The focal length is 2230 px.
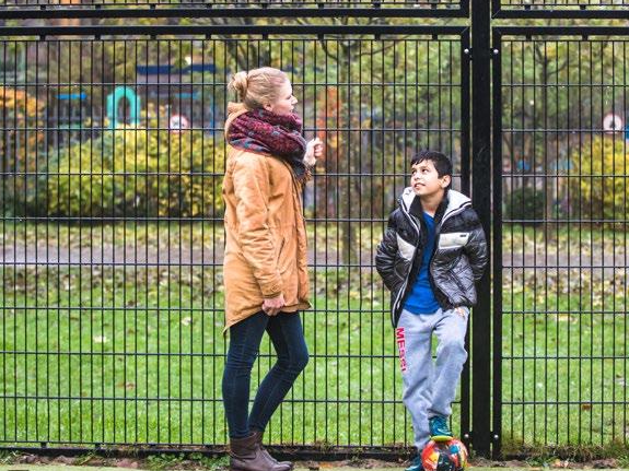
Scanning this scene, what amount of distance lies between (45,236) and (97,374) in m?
4.81

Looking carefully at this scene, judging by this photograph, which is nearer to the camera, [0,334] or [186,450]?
[186,450]

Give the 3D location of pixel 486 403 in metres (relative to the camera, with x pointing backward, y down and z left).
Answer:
(-11.13, 0.84, -0.86)

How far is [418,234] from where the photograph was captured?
10.3m

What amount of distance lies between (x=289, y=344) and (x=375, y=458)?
1171 millimetres

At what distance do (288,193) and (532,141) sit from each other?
3703 mm

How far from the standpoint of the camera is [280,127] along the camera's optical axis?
10.1m

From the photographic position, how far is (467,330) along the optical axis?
35.8ft

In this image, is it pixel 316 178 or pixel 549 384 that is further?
pixel 549 384

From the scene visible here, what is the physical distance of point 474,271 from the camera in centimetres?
1038

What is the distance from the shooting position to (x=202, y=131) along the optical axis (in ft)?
38.9

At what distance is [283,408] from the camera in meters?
15.0

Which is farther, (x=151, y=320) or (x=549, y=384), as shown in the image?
(x=151, y=320)

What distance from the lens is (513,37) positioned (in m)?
12.1

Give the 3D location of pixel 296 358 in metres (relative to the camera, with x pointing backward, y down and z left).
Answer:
(-10.30, 0.57, 0.08)

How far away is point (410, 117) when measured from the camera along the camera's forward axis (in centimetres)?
1904

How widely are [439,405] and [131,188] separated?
29.3ft

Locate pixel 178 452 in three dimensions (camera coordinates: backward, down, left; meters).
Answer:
(-11.30, 1.10, 0.69)

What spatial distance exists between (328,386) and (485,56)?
596cm

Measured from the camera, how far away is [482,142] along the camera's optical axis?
10.8 metres

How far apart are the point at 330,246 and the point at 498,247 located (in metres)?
9.05

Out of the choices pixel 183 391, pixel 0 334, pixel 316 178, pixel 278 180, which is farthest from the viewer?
pixel 0 334

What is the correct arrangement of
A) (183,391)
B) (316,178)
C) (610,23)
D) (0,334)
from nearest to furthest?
1. (316,178)
2. (183,391)
3. (0,334)
4. (610,23)
